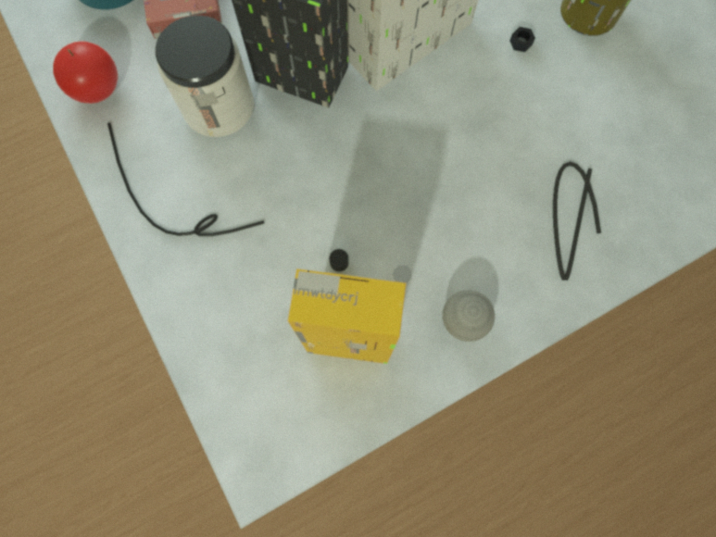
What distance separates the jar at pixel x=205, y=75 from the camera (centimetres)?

57.6

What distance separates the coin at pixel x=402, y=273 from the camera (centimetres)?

63.6

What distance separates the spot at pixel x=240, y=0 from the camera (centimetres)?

56.5

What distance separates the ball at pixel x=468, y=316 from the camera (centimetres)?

57.1

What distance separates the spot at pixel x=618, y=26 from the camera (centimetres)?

72.9

